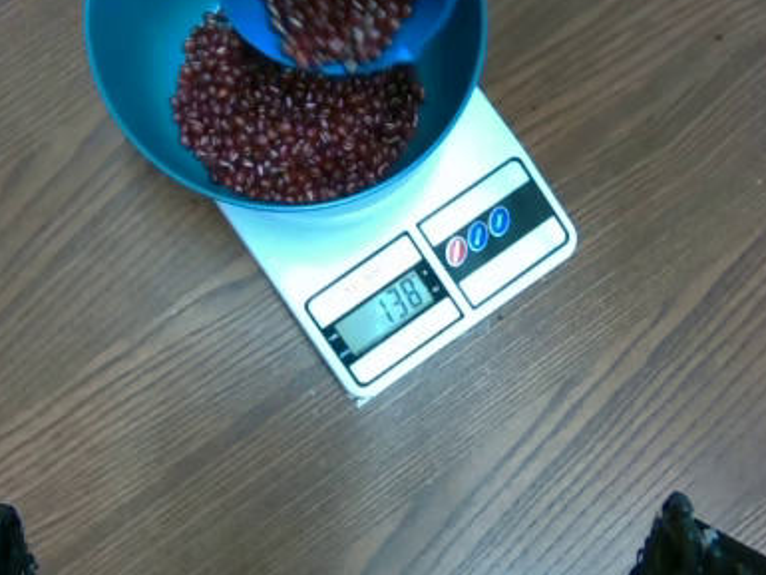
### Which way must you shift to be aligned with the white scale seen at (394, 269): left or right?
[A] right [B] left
A

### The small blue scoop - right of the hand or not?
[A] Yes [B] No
A

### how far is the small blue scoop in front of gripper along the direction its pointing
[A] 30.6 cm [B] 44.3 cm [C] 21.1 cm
C

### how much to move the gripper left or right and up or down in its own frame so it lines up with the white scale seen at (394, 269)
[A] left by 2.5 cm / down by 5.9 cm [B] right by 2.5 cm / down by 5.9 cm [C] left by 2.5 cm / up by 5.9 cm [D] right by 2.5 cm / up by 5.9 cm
B

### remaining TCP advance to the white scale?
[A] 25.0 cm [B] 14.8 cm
A

